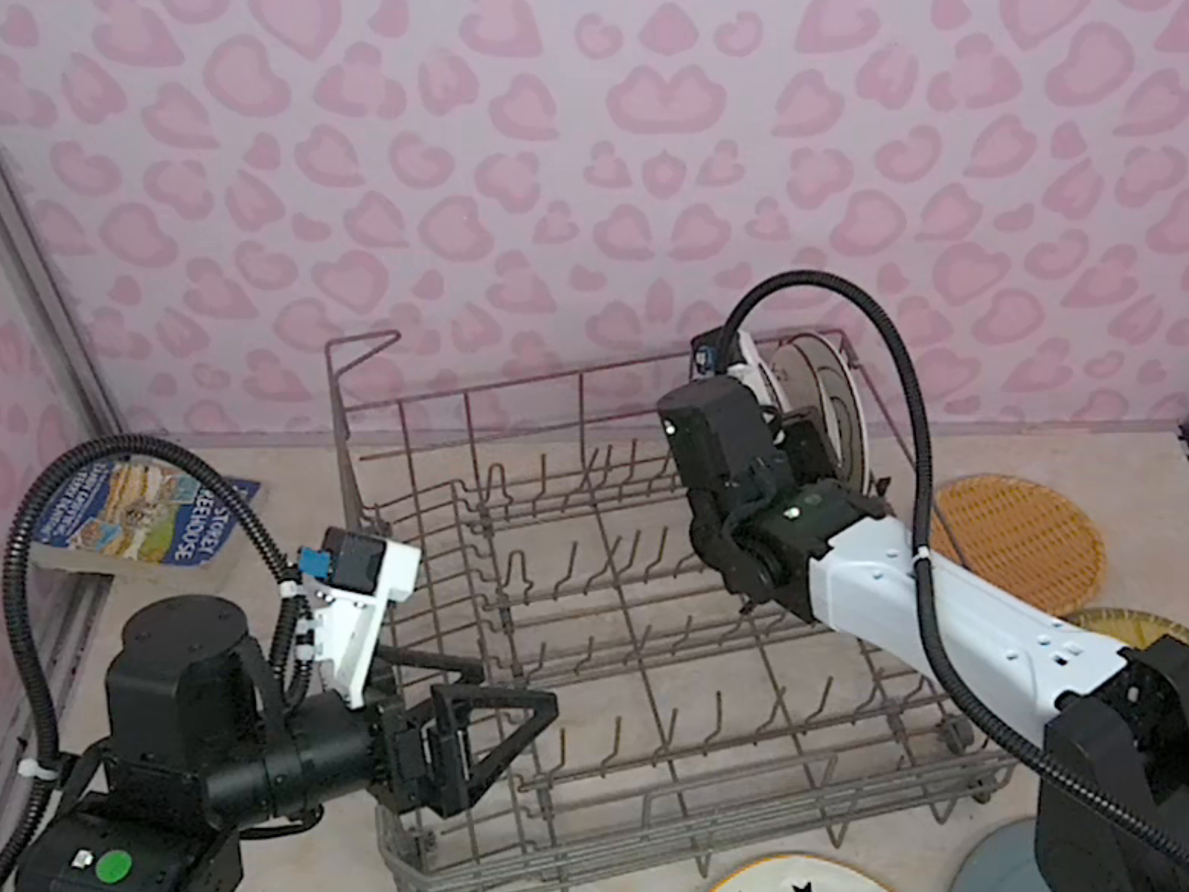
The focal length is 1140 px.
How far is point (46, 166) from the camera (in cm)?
101.0
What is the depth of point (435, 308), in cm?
113.7
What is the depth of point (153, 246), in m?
1.081
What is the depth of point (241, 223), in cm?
106.4
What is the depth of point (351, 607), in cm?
61.0
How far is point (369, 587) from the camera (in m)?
0.606
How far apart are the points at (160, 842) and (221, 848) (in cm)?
2.7
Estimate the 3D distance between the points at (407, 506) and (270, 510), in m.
0.164
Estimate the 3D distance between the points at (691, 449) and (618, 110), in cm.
40.4
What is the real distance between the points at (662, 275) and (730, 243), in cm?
7.4
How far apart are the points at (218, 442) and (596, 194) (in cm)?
50.4
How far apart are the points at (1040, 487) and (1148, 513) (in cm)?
12.1
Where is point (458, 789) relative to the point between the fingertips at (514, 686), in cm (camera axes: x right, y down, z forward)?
-2.2, 4.0, -9.0
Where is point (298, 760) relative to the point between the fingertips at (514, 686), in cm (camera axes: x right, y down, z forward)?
-10.4, 2.5, -9.1
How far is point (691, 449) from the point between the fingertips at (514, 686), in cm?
19.3
